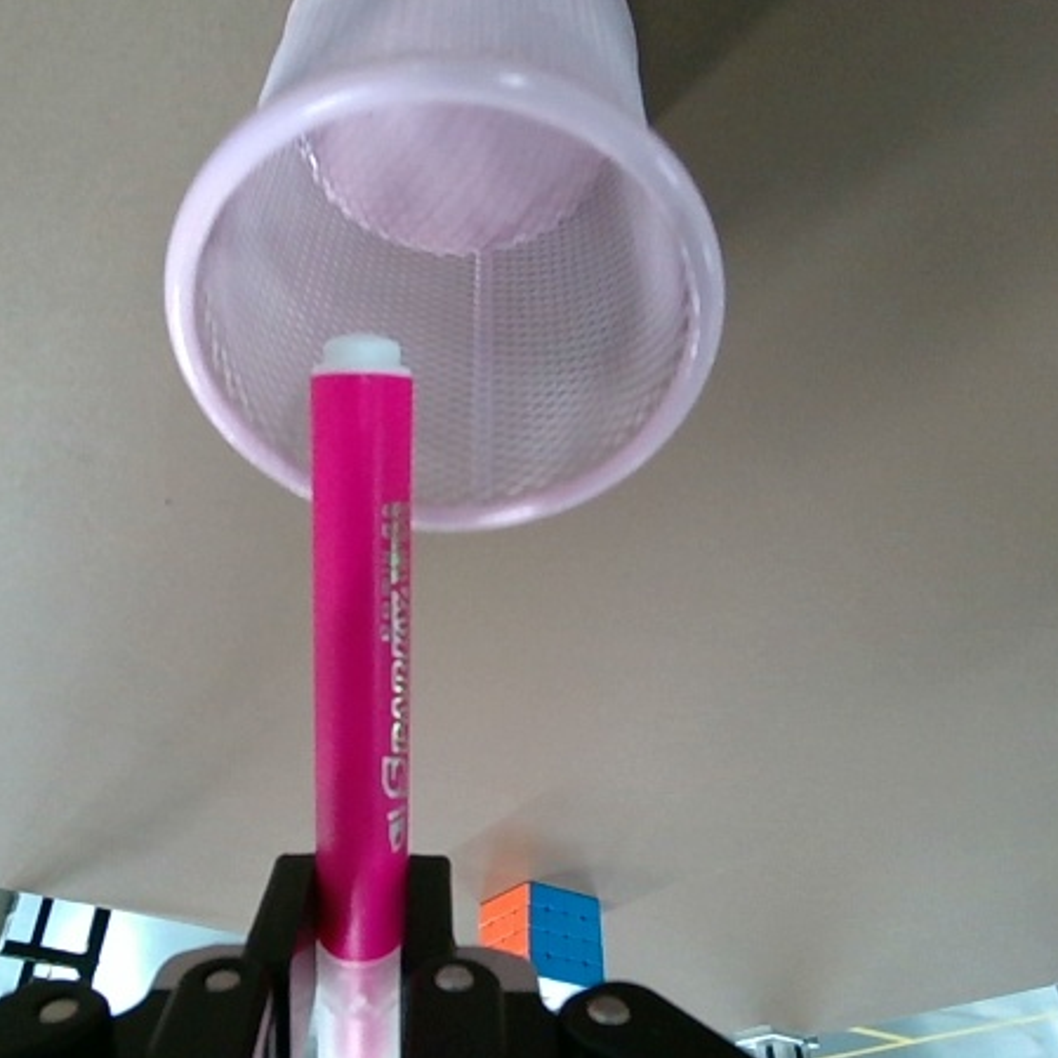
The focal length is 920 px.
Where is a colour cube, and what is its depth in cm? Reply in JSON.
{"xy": [540, 927], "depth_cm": 58.9}
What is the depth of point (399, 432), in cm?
12.5
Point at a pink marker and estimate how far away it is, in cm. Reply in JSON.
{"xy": [361, 646], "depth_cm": 13.0}
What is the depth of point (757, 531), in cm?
32.1
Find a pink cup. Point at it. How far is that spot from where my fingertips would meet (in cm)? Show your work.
Where the fingertips would meet: at (360, 909), depth ≈ 16.4 cm
Pink cup: at (446, 319), depth ≈ 21.3 cm
Forward = object depth - fingertip depth = 21.3 - 16.4 = 4.9 cm
Right of the fingertips ≈ 1.7 cm
Down from the fingertips ≈ -11.9 cm
Straight-line distance = √(forward² + right² + down²) = √(4.9² + 1.7² + (-11.9)²) = 13.0 cm
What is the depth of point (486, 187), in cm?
21.7
